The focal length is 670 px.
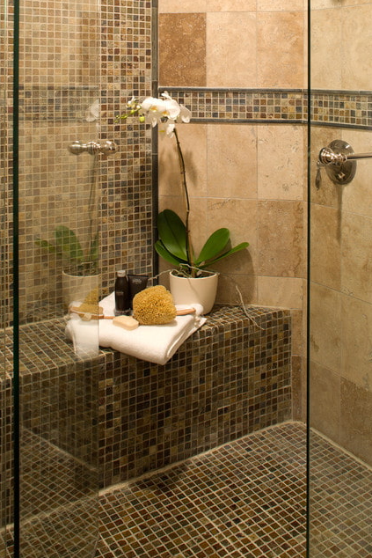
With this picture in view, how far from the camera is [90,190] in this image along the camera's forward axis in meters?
1.84

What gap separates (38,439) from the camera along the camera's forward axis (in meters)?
1.35

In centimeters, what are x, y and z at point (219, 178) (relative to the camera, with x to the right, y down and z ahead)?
(13, -40, 262)

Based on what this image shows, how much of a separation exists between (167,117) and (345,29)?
1.08 meters

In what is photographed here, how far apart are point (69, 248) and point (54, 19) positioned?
0.51 meters

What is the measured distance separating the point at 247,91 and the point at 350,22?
1.14 metres

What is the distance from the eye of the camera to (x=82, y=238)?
171cm

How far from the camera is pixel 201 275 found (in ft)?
8.57

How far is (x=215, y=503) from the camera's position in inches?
87.7

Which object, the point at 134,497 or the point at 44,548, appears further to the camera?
the point at 134,497

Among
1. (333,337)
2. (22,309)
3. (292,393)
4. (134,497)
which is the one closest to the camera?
(22,309)

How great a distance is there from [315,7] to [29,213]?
0.75 meters

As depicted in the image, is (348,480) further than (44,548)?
Yes

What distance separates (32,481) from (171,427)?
1134mm

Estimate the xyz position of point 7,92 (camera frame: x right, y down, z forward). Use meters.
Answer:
(-0.31, -0.33, 1.17)

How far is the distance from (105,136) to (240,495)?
1357mm

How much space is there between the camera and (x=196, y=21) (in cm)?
251

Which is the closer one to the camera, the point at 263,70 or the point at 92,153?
the point at 92,153

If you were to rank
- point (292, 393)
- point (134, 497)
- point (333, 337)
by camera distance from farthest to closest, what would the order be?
point (292, 393)
point (134, 497)
point (333, 337)

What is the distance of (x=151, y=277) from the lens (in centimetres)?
269

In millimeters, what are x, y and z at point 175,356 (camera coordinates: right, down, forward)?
(-35, 265, 2369)

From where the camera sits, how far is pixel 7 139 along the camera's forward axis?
118 centimetres

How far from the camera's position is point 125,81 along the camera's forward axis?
8.27ft
